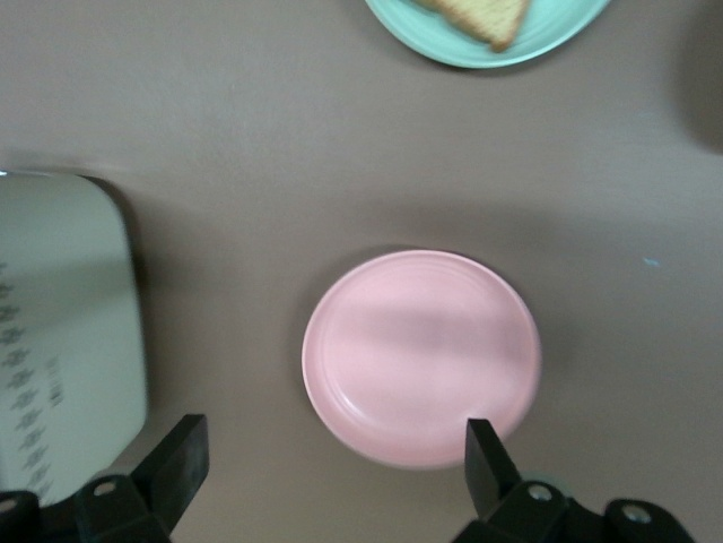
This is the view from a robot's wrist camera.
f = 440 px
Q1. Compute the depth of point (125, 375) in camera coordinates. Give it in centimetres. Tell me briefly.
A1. 36.0 cm, roughly.

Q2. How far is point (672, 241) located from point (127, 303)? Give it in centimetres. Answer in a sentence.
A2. That's roughly 45.2 cm.

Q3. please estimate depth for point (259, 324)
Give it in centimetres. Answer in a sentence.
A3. Its depth is about 39.1 cm.

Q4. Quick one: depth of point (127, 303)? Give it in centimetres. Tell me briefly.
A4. Looks like 35.9 cm.

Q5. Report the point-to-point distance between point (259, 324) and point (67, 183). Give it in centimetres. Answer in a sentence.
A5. I get 18.2 cm.

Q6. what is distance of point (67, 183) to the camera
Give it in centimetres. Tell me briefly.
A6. 32.2 cm from the camera.

